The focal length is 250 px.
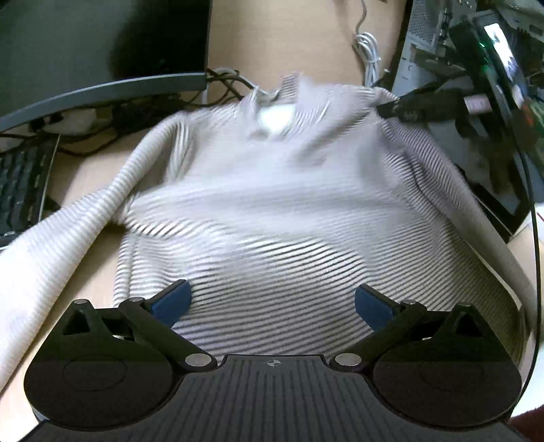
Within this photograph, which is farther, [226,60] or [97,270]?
[226,60]

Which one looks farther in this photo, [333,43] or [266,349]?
[333,43]

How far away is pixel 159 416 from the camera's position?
3.9 cm

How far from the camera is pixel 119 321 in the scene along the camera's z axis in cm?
8.2

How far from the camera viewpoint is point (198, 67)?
21.3 centimetres

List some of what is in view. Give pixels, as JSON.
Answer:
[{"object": "keyboard", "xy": [20, 190]}]

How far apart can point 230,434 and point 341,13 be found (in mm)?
553

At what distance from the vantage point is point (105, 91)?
199 mm

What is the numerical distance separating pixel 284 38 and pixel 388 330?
473 mm

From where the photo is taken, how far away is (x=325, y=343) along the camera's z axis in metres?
0.14

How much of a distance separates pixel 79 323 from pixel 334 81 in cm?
52.8

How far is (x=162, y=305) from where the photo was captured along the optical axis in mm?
106

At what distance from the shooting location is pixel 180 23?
17.9 cm

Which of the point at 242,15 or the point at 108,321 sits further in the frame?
the point at 242,15

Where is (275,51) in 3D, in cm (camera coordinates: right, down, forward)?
(0.5, -31.7, 38.1)

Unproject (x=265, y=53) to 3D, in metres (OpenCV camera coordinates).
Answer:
(-0.014, -0.310, 0.381)

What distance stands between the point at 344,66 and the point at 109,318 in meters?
0.53

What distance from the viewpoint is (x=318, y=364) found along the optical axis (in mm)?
60
